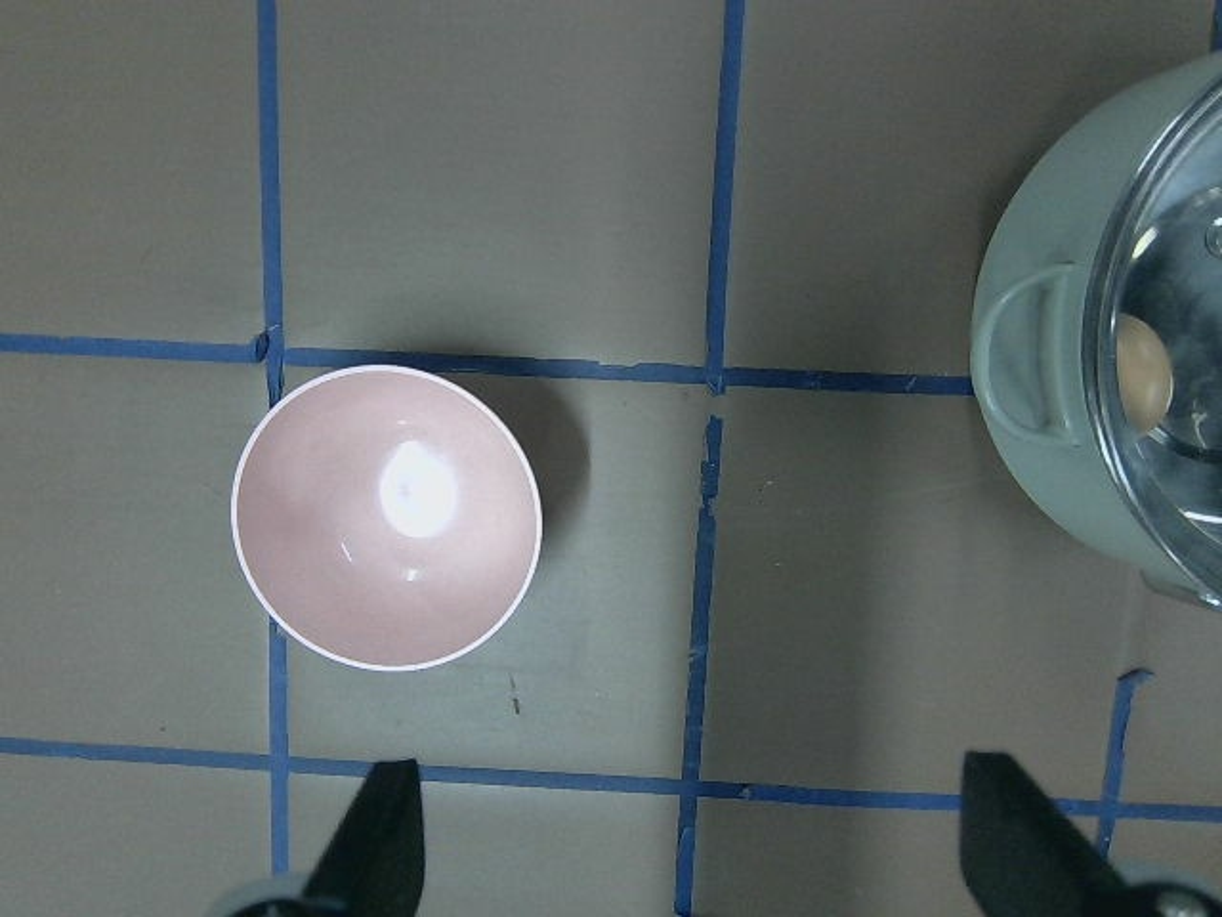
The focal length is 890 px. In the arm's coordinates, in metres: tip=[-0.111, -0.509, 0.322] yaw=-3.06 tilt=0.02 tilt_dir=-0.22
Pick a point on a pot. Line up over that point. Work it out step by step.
Pot: at (1096, 319)
Going straight down, the gripper lands at: (657, 502)
Offset right in the image ≈ 0.167 m
Offset up in the image ≈ 0.088 m
Image right, in the arm's axes = (cos(yaw), sin(yaw)) = (cos(-3.06), sin(-3.06)) = (-0.997, -0.082)
Image up, in the arm's axes = (-sin(yaw), cos(yaw)) = (0.082, -0.997)
Move = offset right · image right + offset up · image up = 0.167 · (-0.997, -0.082) + 0.088 · (0.082, -0.997) = (-0.159, -0.101) m
Goal = tip + move = (-0.111, -0.509) + (-0.159, -0.101) = (-0.270, -0.610) m
Length of the move = √((-0.159)² + (-0.101)²) = 0.188 m
Lined up already (within 0.02 m)? 0.188 ≥ 0.02, so no
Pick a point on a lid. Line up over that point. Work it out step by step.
Lid: at (1152, 363)
Going straight down, the gripper lands at: (657, 502)
Offset right in the image ≈ 0.219 m
Offset up in the image ≈ 0.070 m
Image right, in the arm's axes = (cos(yaw), sin(yaw)) = (cos(-3.06), sin(-3.06)) = (-0.997, -0.082)
Image up, in the arm's axes = (-sin(yaw), cos(yaw)) = (0.082, -0.997)
Move = offset right · image right + offset up · image up = 0.219 · (-0.997, -0.082) + 0.070 · (0.082, -0.997) = (-0.213, -0.088) m
Goal = tip + move = (-0.111, -0.509) + (-0.213, -0.088) = (-0.324, -0.597) m
Length of the move = √((-0.213)² + (-0.088)²) = 0.230 m
Lined up already (within 0.02 m)? 0.230 ≥ 0.02, so no
